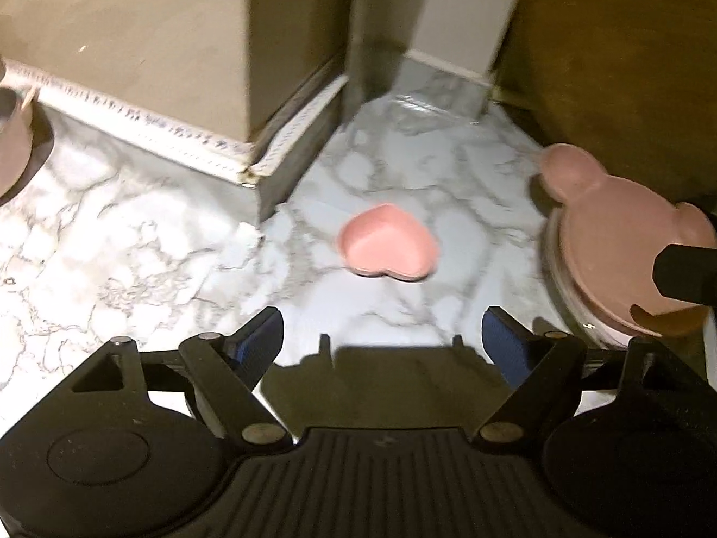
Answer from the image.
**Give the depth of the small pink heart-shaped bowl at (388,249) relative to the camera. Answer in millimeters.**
321

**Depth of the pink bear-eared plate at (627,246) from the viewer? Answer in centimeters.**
34.7

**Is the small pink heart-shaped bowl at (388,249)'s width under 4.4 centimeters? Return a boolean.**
False

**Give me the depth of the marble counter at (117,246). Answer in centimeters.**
27.5

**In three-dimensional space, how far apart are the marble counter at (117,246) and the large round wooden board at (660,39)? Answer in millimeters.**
518

